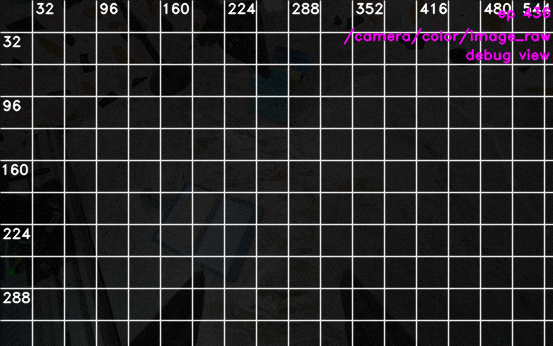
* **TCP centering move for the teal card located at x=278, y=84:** right 15 mm, up 62 mm
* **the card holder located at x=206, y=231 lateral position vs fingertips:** left 98 mm
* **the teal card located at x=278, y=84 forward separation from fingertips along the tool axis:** 301 mm
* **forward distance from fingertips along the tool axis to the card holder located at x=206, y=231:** 165 mm
